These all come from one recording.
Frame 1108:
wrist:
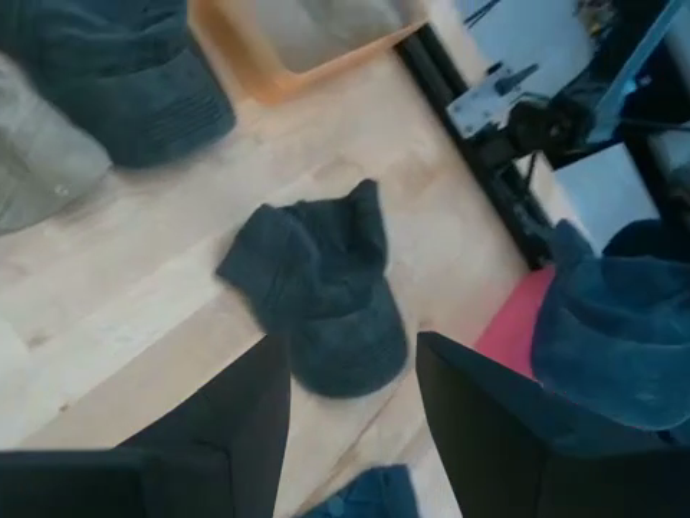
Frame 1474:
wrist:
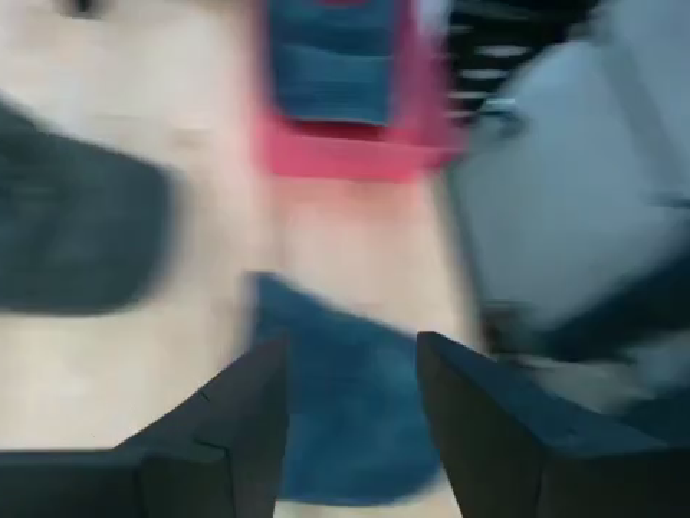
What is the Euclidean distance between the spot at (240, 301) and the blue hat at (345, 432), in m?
0.136 m.
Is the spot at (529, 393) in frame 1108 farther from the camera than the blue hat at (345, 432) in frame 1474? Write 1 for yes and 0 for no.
0
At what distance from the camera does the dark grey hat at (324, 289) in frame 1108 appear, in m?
0.398 m.
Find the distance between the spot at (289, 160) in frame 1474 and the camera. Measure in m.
0.428 m.
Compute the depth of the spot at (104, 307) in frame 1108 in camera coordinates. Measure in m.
0.341 m.
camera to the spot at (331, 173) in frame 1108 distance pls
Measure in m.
0.506 m.
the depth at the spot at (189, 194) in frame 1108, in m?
0.404 m.
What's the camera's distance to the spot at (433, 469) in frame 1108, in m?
0.490 m.
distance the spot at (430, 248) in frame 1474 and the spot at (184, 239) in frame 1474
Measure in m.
0.232 m.
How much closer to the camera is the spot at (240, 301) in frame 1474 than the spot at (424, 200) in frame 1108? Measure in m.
0.204 m.
